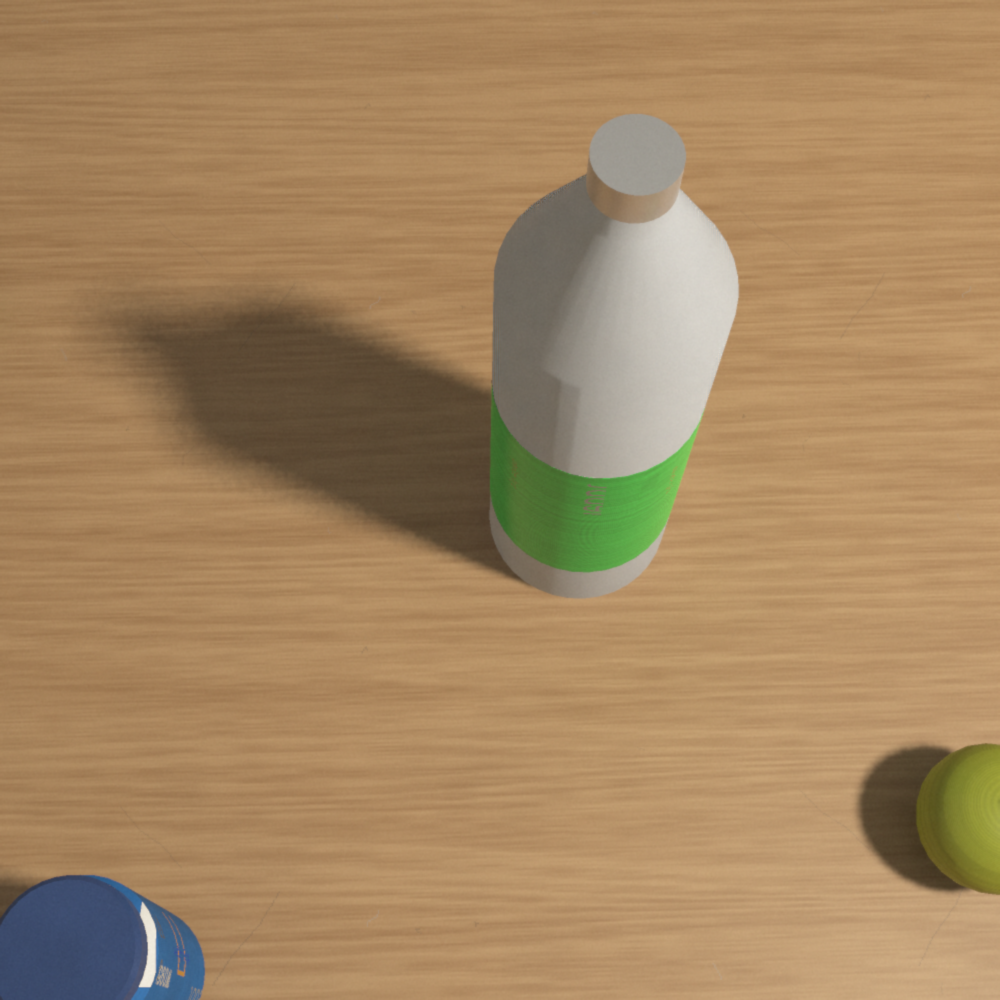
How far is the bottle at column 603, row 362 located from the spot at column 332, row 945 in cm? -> 31.6 cm
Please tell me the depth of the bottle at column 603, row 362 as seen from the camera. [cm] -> 51.0 cm
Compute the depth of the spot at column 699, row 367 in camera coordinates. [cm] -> 52.3 cm
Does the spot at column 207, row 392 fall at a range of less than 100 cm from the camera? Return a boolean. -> true
